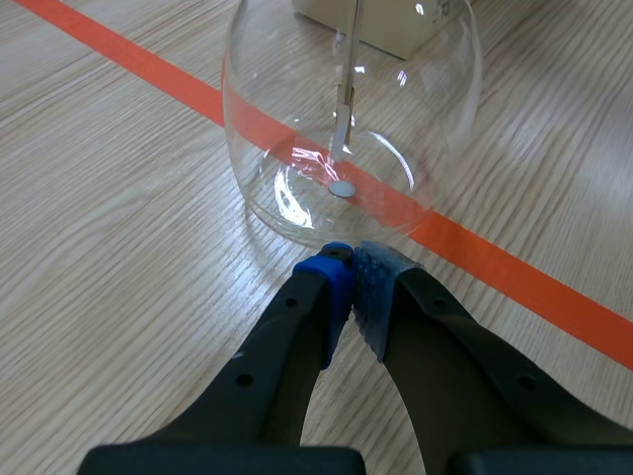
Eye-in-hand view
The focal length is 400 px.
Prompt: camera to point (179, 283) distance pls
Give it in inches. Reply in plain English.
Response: From the lens, point (179, 283) is about 6 in away.

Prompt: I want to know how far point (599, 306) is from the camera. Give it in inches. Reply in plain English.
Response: Along the camera's viewing axis, point (599, 306) is 6 in out.

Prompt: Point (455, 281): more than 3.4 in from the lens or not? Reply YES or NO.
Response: YES.

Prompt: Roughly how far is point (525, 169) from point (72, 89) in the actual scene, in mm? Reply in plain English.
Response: The Euclidean distance from point (525, 169) to point (72, 89) measures 251 mm.

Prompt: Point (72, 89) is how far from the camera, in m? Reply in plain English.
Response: Point (72, 89) appears at a camera distance of 0.23 m.

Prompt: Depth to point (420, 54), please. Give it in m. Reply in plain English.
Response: In camera coordinates, point (420, 54) has a depth of 0.25 m.

